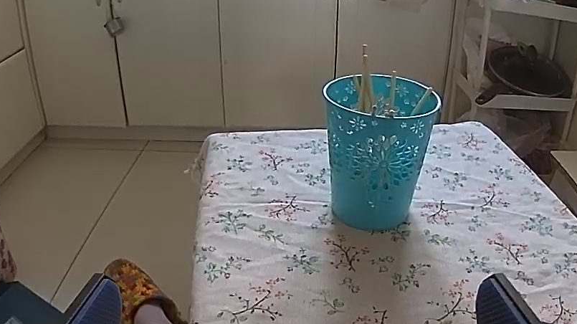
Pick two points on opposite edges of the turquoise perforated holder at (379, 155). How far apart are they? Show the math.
Actual size ≈ 11.0 cm
Opposite edges: (329, 153), (426, 153)
Size in the image = 426 - 329 = 97 px
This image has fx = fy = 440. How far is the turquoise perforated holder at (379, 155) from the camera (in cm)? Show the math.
Depth = focal length · actual size / size in the image = 440 · 11.0 / 97 = 49.9 cm
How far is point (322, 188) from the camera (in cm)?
60.6
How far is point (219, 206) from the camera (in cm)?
56.1
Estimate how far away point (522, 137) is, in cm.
124.5
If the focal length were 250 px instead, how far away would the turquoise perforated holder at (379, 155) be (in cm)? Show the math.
Depth = focal length · actual size / size in the image = 250 · 11.0 / 97 = 28.4 cm
